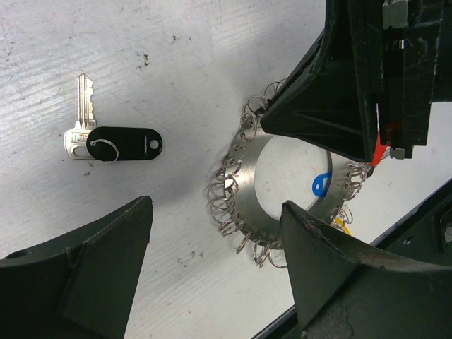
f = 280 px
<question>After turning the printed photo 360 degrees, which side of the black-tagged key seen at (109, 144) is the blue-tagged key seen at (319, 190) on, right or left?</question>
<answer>Right.</answer>
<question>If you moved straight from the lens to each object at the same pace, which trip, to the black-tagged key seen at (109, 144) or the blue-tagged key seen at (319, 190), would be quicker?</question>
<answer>The black-tagged key.</answer>
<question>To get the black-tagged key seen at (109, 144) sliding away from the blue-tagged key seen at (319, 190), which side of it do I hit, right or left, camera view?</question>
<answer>Right.</answer>
